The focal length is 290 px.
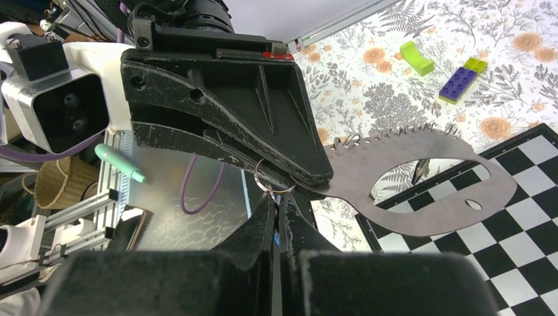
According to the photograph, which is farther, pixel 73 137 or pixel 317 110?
pixel 317 110

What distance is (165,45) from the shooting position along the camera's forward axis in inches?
6.38

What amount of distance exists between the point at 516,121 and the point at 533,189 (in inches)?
4.90

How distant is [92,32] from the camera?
2.207 feet

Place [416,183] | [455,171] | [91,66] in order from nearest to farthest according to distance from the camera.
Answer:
1. [91,66]
2. [455,171]
3. [416,183]

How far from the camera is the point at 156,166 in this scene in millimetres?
773

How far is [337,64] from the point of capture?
67.2 centimetres

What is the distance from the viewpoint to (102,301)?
0.031 metres

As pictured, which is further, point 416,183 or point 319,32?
point 319,32

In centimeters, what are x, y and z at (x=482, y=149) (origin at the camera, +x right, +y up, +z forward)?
(33.2, 1.3, 47.5)

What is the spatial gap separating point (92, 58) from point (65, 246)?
2.618 ft

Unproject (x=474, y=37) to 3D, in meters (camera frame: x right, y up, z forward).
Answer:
(0.377, 0.232, 0.563)

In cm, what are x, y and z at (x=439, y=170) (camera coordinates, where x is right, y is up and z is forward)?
(26.8, -2.0, 48.7)

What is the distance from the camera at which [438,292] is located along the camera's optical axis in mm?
31

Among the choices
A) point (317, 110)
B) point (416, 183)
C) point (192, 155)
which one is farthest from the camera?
point (192, 155)

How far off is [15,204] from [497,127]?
2.932 m

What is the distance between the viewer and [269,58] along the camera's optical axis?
0.180m

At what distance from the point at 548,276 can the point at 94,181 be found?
88.46 inches

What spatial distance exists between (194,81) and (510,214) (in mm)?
462

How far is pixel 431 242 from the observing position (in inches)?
16.95

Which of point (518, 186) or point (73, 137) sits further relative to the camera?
point (518, 186)

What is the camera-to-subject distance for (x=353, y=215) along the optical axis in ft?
1.684

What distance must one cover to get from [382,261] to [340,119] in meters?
0.592
